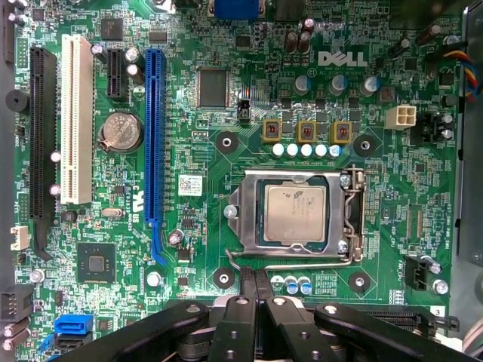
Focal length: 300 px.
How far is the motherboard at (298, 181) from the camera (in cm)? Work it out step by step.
Physical size ≈ 24.2 cm
Opposite edges: (16, 181), (454, 181)
Size in the image = 454 − 16 = 438 px
Depth = focal length × physical size ÷ size in the image = 300 × 24.2 ÷ 438 = 16.6 cm
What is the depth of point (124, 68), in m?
0.16
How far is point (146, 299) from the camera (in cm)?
16.7
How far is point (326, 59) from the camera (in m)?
0.16
